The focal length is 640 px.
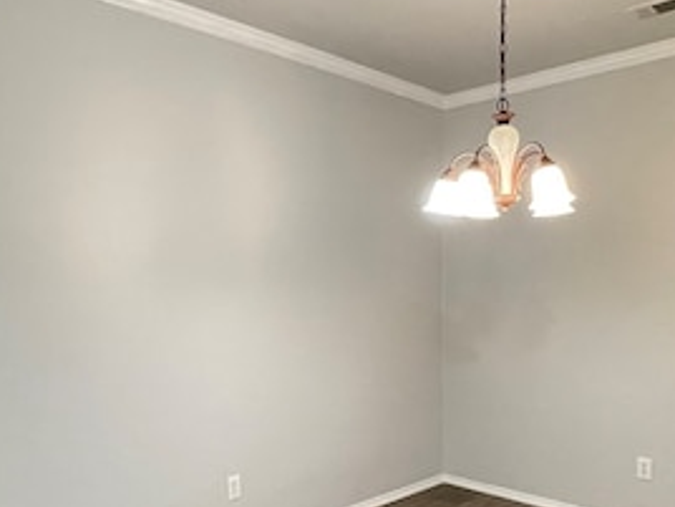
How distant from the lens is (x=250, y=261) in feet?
11.3

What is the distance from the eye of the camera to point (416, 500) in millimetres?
4161

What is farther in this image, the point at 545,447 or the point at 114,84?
the point at 545,447

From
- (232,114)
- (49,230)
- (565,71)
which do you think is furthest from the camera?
(565,71)

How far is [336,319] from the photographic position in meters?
3.90

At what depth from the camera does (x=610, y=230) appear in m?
3.83

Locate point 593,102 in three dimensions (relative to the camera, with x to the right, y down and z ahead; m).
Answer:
(1.52, -0.86, 3.96)

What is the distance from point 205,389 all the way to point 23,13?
1.83m

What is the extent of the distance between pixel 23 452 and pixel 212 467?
3.16 feet

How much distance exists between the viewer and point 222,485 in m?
3.25

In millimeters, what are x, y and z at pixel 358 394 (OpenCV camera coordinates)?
(131, 925, 4008)

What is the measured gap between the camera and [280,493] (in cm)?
353

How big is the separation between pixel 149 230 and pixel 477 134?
249 centimetres

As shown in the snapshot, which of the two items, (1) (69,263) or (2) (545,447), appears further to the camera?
(2) (545,447)

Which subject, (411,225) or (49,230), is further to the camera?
(411,225)

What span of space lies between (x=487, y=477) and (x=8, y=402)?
3.13 metres

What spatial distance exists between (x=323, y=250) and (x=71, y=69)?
1664mm

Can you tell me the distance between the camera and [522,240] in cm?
423

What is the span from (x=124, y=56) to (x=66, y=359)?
1384mm

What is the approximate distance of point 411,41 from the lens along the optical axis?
12.1 feet

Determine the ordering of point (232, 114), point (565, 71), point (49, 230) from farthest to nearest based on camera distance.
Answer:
point (565, 71) → point (232, 114) → point (49, 230)

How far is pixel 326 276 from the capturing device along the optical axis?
3.86m

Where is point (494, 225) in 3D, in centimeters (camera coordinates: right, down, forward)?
(106, -15, 439)
